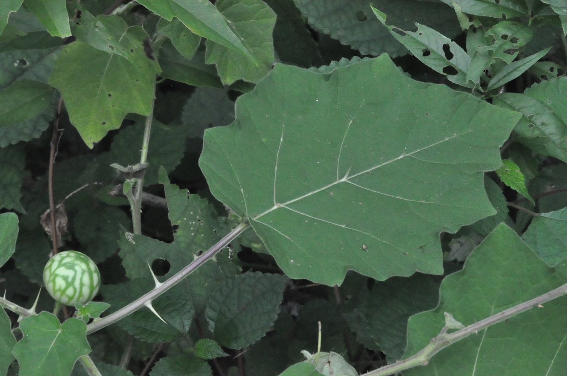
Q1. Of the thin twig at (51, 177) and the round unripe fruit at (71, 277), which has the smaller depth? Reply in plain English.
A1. Of the two, the thin twig at (51, 177) and the round unripe fruit at (71, 277), the one nearest the camera is the round unripe fruit.

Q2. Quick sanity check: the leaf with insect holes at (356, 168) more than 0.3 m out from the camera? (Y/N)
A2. Y

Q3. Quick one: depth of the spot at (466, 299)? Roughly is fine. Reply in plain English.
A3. The image puts the spot at (466, 299) at a depth of 0.34 m.

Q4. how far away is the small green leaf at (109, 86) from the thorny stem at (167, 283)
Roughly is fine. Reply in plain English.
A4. The actual distance between the thorny stem at (167, 283) and the small green leaf at (109, 86) is close to 0.12 m.

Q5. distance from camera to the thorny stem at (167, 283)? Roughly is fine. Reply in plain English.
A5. Looking through the camera, the thorny stem at (167, 283) is about 0.35 m away.

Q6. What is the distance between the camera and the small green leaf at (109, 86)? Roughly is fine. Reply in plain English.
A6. The depth at the small green leaf at (109, 86) is 0.41 m.

